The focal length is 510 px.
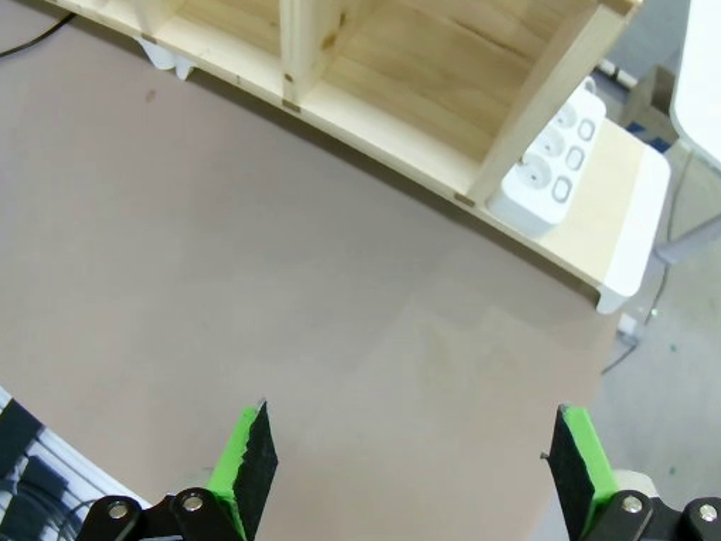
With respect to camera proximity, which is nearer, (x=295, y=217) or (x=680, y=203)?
(x=295, y=217)

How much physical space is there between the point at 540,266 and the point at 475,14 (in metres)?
0.28

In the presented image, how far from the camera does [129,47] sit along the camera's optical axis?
55.6cm

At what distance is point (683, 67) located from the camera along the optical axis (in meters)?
0.67

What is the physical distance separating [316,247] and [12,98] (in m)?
0.45

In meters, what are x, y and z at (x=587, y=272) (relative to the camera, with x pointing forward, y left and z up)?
(0.473, -0.223, -0.002)

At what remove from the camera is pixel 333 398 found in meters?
0.47

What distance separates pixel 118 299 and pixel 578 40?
454 millimetres

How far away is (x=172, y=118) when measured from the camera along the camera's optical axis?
53.4 cm

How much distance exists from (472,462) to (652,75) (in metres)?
1.70

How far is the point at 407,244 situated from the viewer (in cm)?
52.0

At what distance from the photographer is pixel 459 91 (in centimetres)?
49.5

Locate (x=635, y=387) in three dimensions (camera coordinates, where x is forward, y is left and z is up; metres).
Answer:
(1.433, -0.866, -0.372)

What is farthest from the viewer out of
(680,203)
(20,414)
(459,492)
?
(680,203)

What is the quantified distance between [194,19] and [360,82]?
0.20 metres

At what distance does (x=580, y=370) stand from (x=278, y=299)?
12.63 inches

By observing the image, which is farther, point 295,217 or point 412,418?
point 295,217

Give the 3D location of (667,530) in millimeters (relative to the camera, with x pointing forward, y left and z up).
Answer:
(78, -59, -51)

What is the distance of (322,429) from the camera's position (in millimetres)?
461

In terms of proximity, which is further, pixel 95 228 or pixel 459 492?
pixel 95 228

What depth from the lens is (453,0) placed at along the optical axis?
1.582 feet

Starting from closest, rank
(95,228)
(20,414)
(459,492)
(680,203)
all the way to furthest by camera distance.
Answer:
(459,492) < (95,228) < (20,414) < (680,203)

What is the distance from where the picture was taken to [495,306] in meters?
0.51
